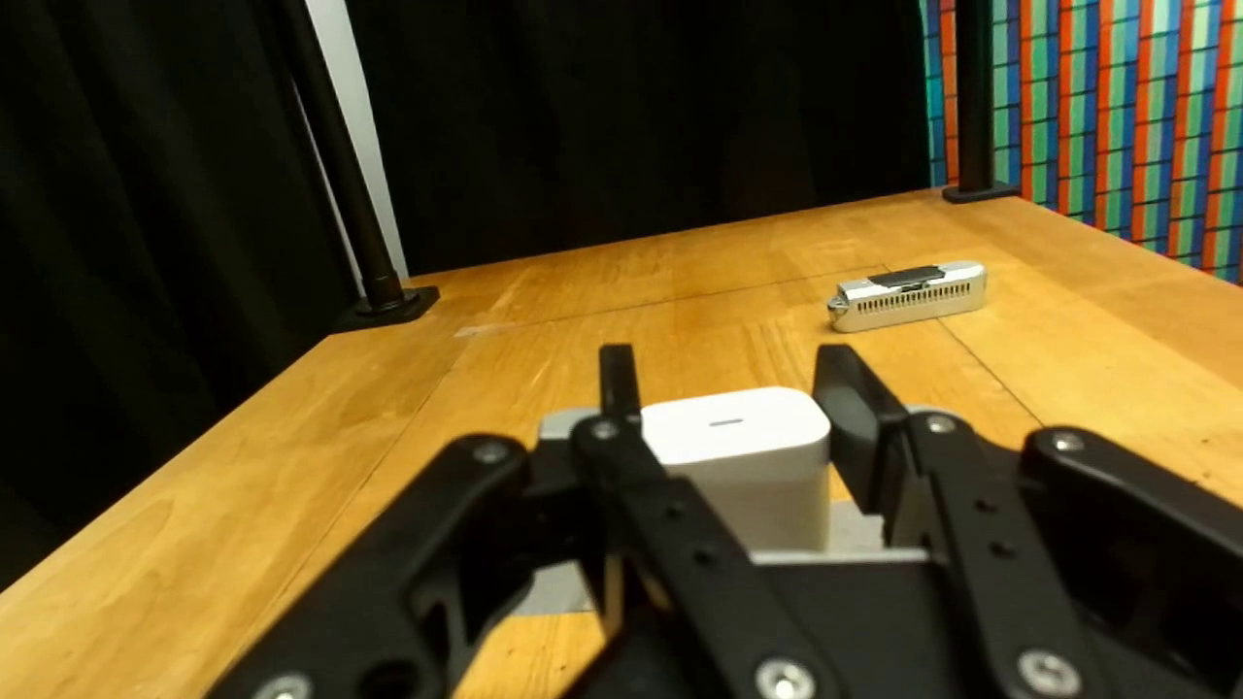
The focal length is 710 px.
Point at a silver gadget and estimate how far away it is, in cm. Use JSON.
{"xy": [913, 296], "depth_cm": 41.4}
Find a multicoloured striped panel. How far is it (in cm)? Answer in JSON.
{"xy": [1155, 117], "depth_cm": 82.1}
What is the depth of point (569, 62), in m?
0.708
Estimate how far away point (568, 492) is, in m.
0.117
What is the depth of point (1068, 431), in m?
0.120
